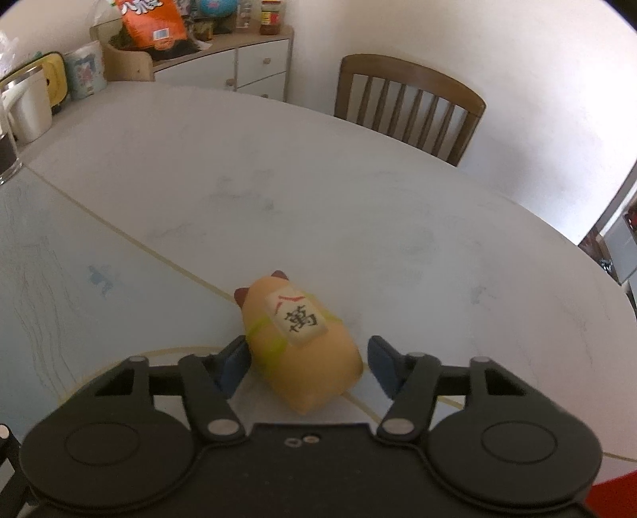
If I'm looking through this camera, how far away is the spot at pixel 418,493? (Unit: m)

0.035 m.

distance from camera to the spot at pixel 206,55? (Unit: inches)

21.7 in.

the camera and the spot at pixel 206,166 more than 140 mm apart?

Yes.

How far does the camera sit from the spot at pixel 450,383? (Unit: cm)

8.3 cm.

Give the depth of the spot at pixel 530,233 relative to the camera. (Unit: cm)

28.5 cm.

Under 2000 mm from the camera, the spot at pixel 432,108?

Yes.

